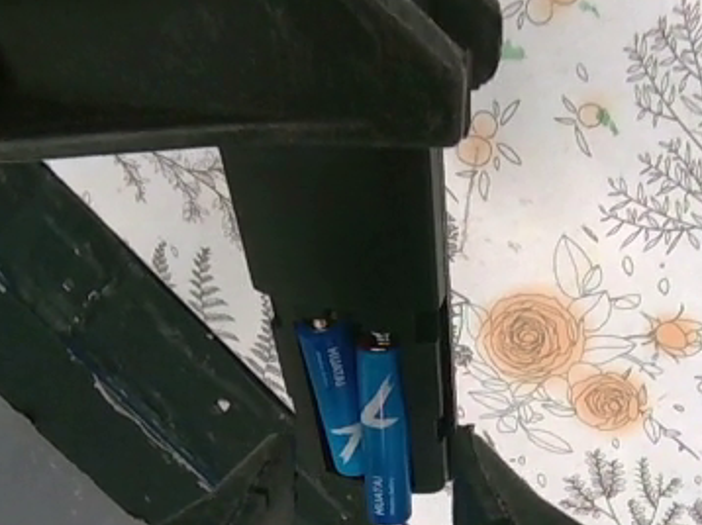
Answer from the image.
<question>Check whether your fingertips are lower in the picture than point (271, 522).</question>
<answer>No.</answer>
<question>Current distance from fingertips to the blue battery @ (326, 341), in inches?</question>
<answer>~0.9 in.</answer>
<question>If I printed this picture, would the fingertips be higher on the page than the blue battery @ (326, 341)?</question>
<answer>No.</answer>
